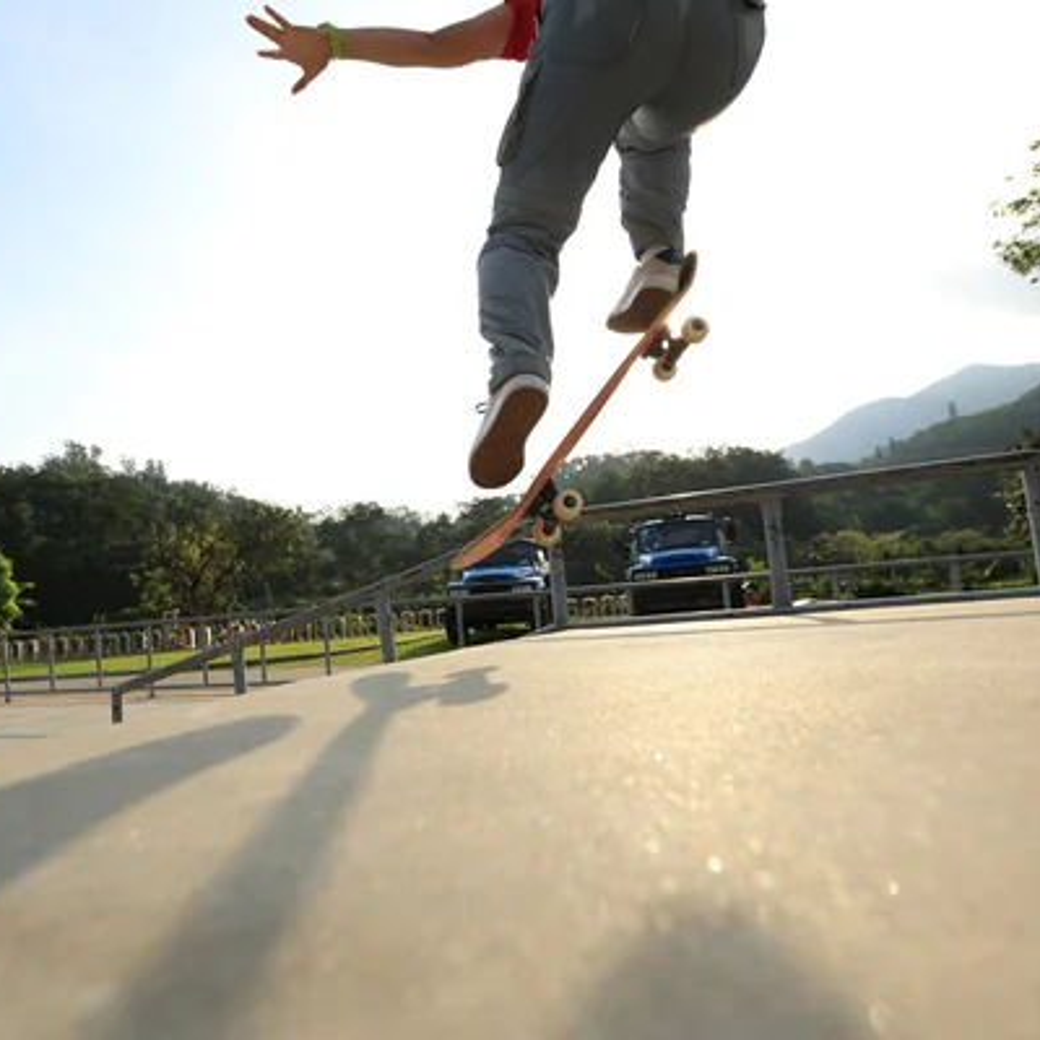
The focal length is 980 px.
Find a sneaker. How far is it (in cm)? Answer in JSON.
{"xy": [505, 430], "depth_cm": 161.6}
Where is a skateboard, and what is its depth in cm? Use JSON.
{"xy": [544, 484], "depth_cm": 208.5}
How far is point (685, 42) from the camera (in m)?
1.488
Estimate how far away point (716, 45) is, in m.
1.504
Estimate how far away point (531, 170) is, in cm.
150.0
